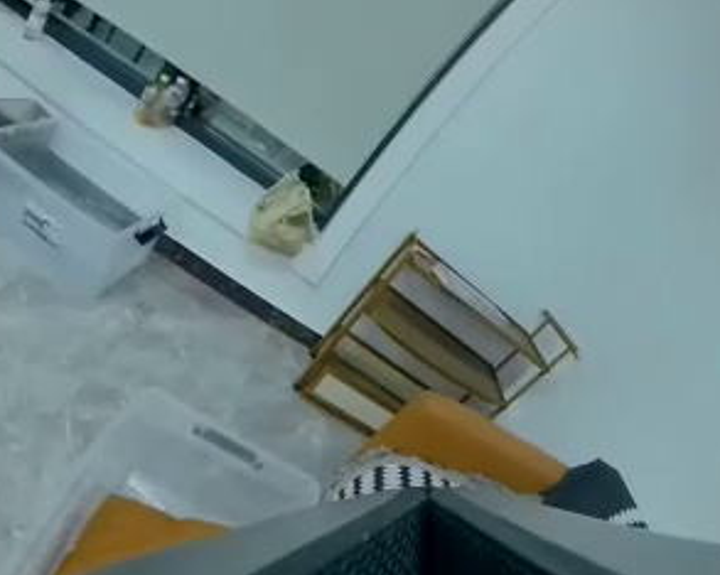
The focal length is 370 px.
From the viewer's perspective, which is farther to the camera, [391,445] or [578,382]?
[578,382]

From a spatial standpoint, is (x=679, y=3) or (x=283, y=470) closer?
(x=283, y=470)

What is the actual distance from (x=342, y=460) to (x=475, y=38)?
154.5 cm

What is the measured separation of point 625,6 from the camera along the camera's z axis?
932mm

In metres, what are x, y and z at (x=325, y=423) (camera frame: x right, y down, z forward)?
(-0.136, 0.495, 1.326)

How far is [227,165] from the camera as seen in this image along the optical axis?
61.56 inches

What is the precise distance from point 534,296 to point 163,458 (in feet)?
4.51

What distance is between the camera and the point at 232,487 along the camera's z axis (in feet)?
2.82

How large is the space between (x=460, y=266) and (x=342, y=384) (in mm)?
627

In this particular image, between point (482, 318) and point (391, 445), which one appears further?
point (482, 318)

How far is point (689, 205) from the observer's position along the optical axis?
1156mm

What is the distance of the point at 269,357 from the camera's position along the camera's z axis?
1.44m

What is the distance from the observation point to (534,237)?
1.32 m

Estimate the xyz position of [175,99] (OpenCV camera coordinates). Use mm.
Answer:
(-758, -747, 1398)

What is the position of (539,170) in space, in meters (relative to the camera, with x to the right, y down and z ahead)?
(0.633, -0.434, 1.213)

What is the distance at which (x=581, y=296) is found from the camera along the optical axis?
1390mm

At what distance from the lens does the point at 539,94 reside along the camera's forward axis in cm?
111.1

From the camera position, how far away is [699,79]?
3.194ft

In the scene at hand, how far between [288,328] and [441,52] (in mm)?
1235

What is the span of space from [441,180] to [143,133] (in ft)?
3.78

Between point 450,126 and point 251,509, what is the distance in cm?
130.4
